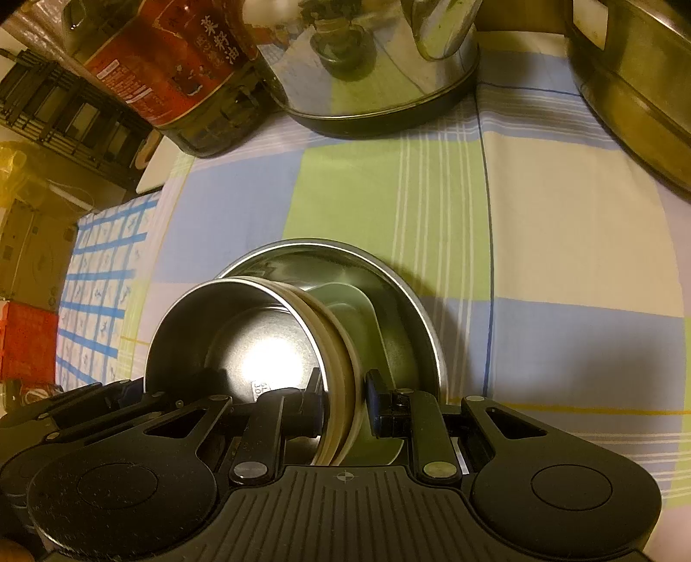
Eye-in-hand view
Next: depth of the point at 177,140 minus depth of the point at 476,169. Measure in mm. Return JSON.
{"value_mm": 86}
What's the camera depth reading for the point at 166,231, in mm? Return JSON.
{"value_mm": 346}
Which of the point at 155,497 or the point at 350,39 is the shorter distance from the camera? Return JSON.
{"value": "point at 155,497"}
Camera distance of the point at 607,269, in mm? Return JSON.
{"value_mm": 176}
